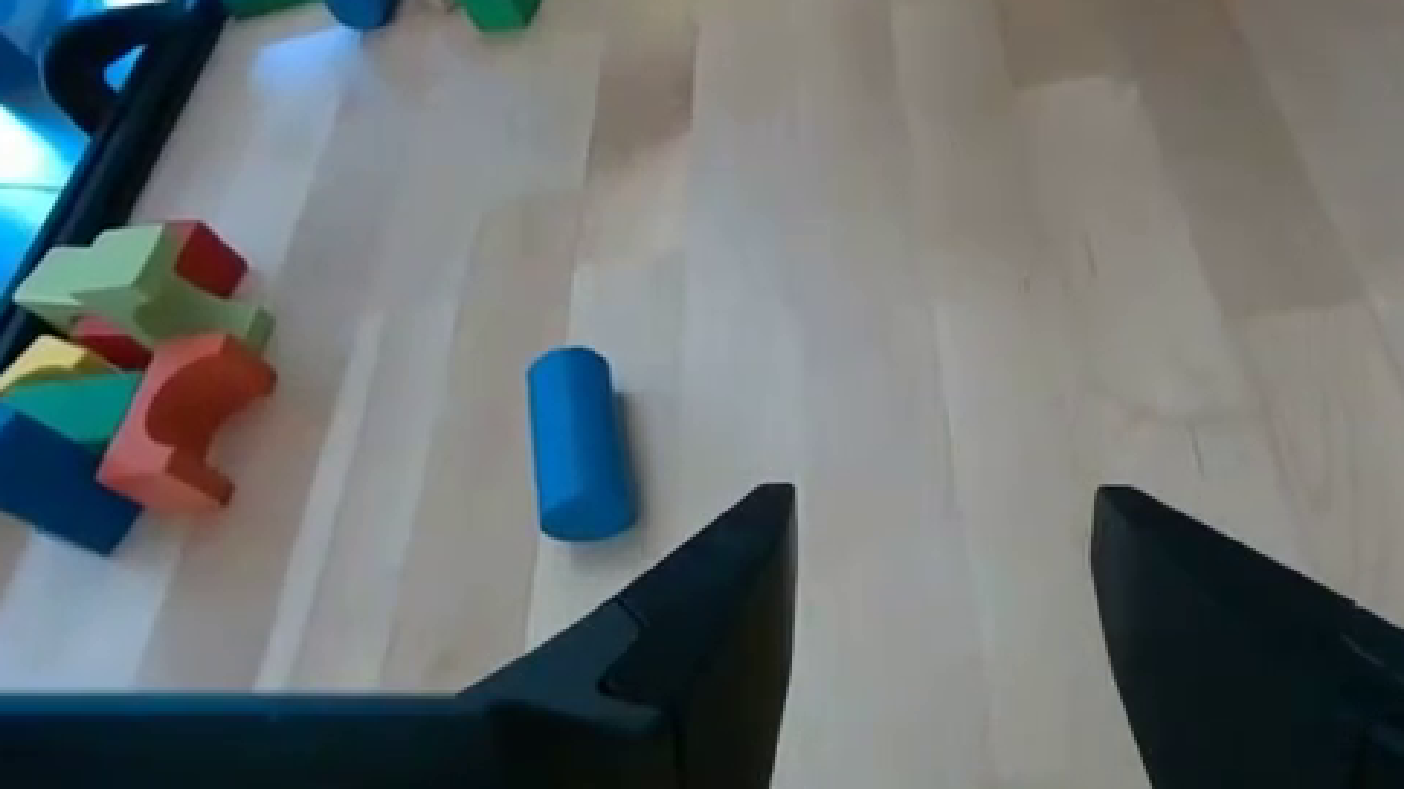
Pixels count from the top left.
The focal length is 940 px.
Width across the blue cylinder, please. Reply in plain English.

roughly 31mm

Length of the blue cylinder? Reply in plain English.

Probably 65mm.

